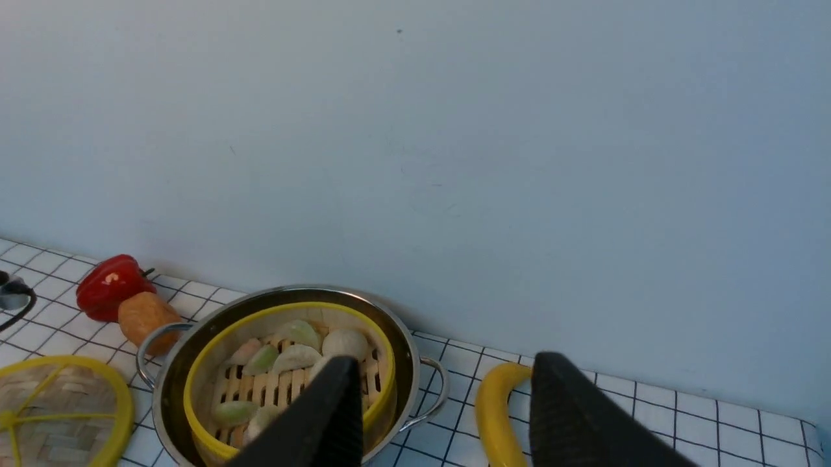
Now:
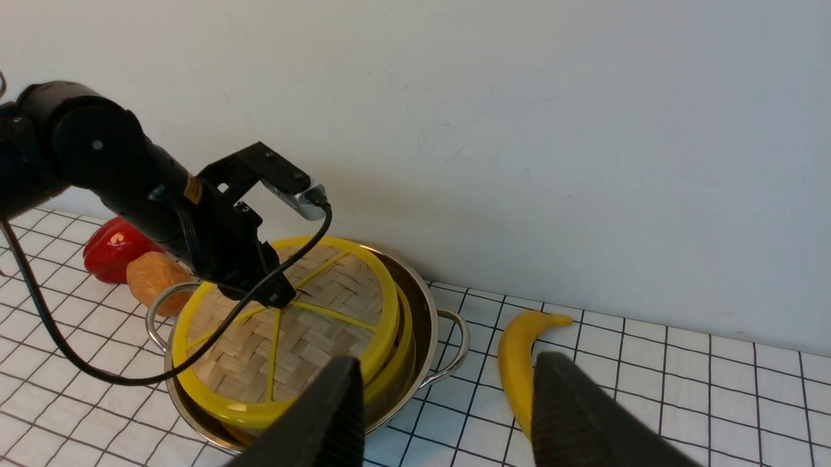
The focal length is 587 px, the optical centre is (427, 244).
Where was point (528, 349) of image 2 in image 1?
[504, 399]
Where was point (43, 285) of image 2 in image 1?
[32, 320]
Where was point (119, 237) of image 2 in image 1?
[114, 277]
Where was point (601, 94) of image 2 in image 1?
[575, 164]
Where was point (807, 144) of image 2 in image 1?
[759, 217]
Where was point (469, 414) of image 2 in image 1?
[445, 460]
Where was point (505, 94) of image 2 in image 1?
[489, 159]
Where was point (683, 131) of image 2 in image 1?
[648, 200]
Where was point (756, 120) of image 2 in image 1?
[713, 193]
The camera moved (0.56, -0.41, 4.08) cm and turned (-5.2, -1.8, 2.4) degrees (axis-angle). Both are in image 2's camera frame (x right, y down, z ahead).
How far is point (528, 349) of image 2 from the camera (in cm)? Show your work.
Match in image 1: (504, 399)
Lens distortion: small
Corrected for the turn = (504, 399) rotated by (5.2, 1.8, -2.4) degrees = (526, 340)
Shift in y = 340 - 349 = -9 px, too small to triangulate
Estimated depth ≈ 65.0 cm
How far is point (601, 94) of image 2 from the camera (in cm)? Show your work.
Match in image 1: (575, 164)
Lens distortion: small
Corrected for the turn = (575, 164) rotated by (5.2, 1.8, -2.4) degrees = (593, 101)
Shift in x = 593 - 601 = -8 px, too small to triangulate
Estimated depth ≈ 52.8 cm
